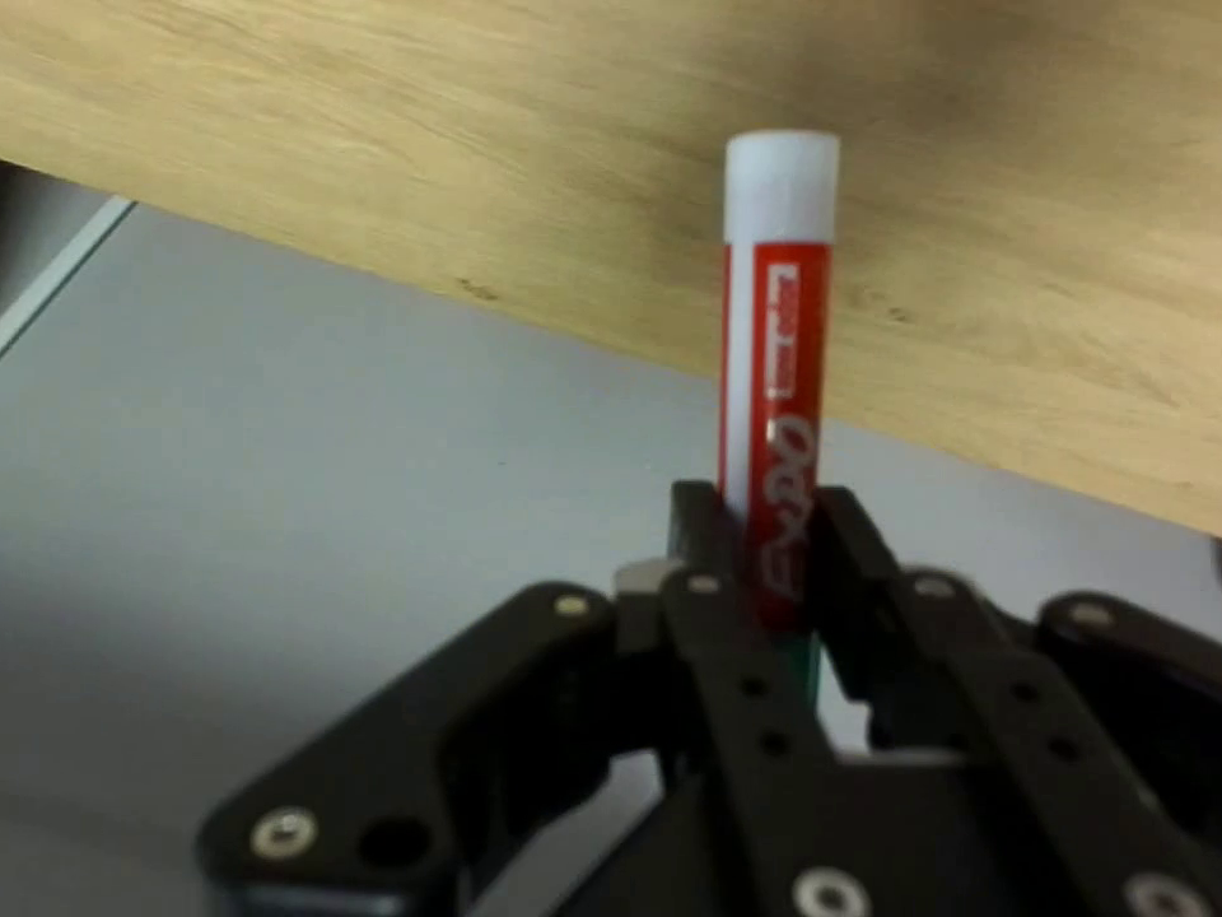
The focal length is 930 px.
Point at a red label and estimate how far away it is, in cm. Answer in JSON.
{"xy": [792, 265], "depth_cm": 15.0}
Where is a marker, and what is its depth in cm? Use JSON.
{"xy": [780, 161], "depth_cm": 14.8}
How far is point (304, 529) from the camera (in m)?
0.739
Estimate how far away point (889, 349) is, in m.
0.520
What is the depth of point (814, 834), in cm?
7.4
